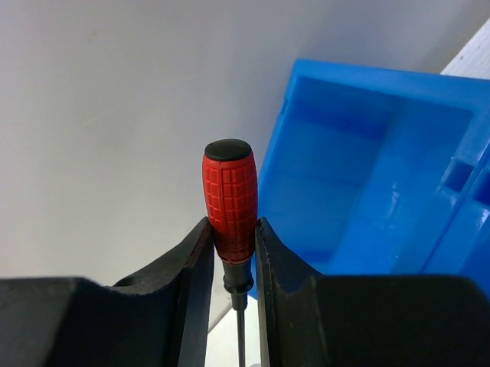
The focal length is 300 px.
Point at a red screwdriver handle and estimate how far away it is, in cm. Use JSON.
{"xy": [228, 164], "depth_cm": 11.9}
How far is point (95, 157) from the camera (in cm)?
23.4
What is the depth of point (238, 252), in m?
0.14
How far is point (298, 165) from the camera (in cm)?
25.3
